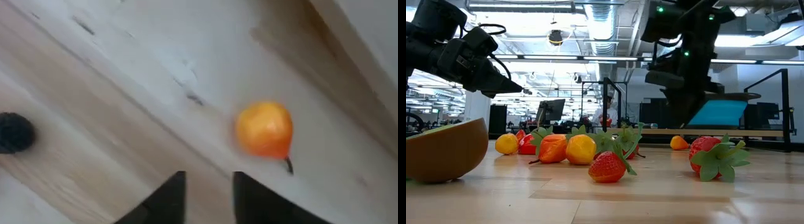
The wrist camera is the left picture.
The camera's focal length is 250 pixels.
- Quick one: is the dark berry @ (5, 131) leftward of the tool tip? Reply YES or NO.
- YES
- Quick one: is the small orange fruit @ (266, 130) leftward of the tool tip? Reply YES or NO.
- NO
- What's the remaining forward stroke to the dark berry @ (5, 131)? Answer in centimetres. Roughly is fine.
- 3 cm
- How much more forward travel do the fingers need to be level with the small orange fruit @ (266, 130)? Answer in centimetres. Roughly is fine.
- 3 cm
